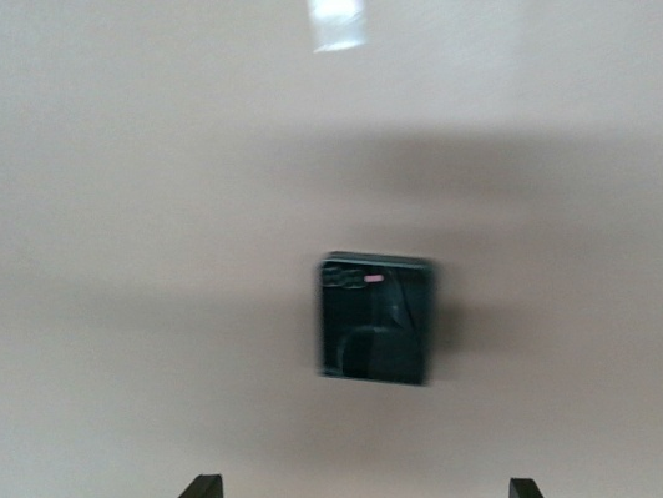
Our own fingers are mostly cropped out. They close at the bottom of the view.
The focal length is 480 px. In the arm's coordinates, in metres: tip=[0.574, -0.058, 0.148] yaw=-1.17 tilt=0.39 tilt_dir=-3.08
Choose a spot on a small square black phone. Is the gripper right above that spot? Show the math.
Small square black phone: pixel (375, 318)
Going straight down, the gripper lands at: (410, 305)
Gap right in the image ≈ -0.022 m
Gap up in the image ≈ -0.010 m
Image right, in the arm's axes = (cos(yaw), sin(yaw)) = (cos(-1.17), sin(-1.17)) = (0.390, -0.921)
Image up, in the arm's axes = (-sin(yaw), cos(yaw)) = (0.921, 0.390)
Move = gap right × image right + gap up × image up = -0.022 × (0.390, -0.921) + (-0.010) × (0.921, 0.390) = (-0.018, 0.016) m
Target = tip + move = (0.574, -0.058) + (-0.018, 0.016) = (0.556, -0.042) m
Length of the move = √((-0.018)² + 0.016²) = 0.024 m
Lined up (within 0.02 m)? 0.024 ≥ 0.02, so no
